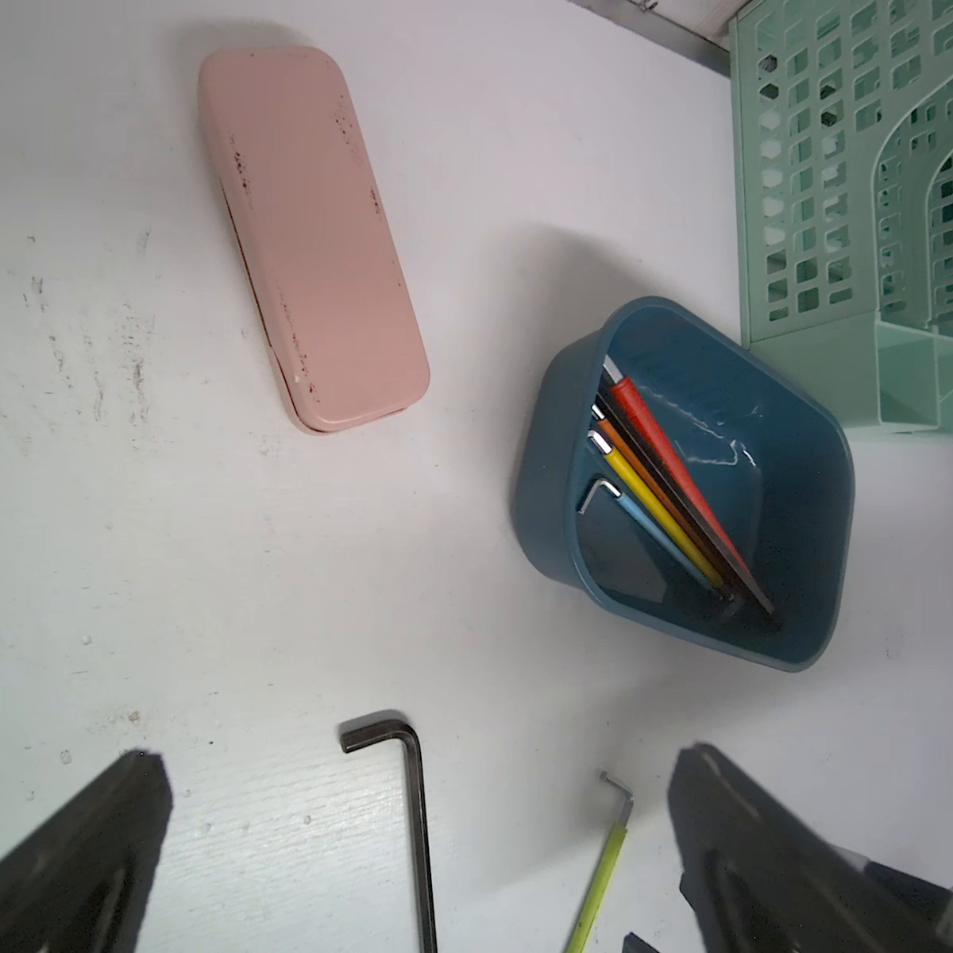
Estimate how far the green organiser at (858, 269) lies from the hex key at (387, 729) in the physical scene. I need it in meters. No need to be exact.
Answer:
Close to 0.41 m.
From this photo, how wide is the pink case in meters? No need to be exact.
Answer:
My estimate is 0.07 m.
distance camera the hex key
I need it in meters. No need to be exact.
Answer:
I'd estimate 0.28 m.
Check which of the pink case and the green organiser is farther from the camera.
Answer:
Probably the green organiser.
